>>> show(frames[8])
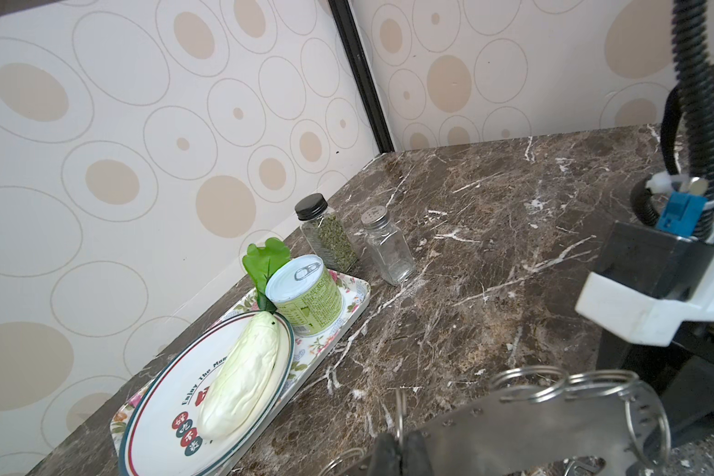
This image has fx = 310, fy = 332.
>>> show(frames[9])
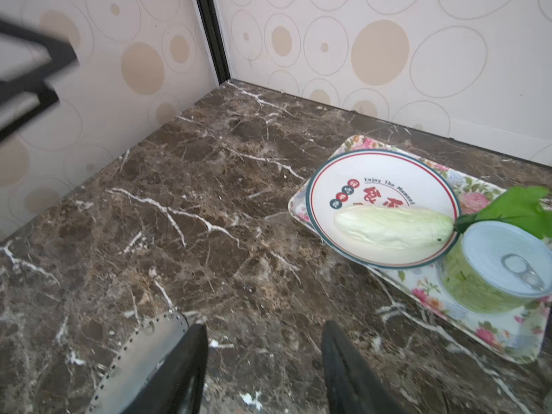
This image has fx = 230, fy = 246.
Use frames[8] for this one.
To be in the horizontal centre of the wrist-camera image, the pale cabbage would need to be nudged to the right.
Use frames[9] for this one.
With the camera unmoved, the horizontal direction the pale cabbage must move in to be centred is left.
